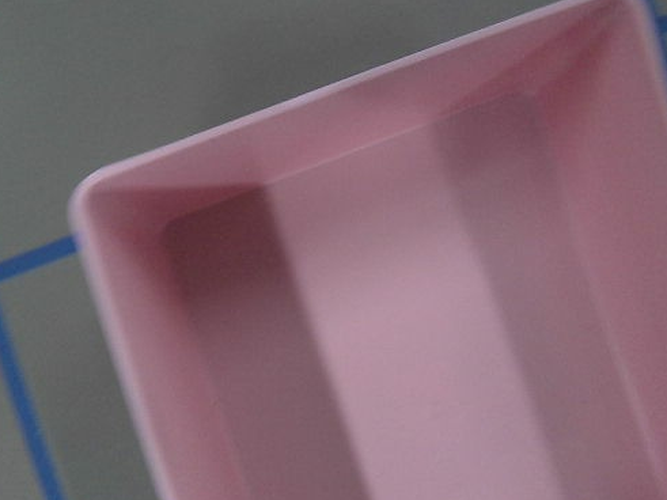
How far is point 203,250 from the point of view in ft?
1.16

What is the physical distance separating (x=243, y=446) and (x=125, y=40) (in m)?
0.24

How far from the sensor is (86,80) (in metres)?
0.36

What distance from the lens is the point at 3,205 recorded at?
0.35 m

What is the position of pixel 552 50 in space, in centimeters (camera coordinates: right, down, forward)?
(10.7, -9.7, 31.4)

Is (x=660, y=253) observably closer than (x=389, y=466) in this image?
Yes

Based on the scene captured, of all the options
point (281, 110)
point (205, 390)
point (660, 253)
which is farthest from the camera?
point (205, 390)

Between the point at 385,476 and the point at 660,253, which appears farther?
the point at 385,476

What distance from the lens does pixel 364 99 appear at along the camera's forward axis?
0.28 meters

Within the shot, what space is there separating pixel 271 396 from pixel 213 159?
0.461ft

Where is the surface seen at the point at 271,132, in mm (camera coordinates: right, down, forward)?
(-27, -50, 273)

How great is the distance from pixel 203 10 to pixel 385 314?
0.20 m

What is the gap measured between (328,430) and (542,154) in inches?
7.81

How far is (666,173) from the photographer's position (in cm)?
29.1

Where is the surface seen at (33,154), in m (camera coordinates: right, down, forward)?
(-0.168, -0.053, 0.355)

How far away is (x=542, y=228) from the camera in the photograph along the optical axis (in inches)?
14.27

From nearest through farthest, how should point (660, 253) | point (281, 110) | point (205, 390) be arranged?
point (281, 110), point (660, 253), point (205, 390)

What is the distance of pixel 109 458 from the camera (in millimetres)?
346

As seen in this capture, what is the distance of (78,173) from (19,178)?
0.03m

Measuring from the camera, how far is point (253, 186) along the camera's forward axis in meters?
0.35

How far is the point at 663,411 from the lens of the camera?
345 millimetres

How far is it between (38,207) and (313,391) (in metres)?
0.18
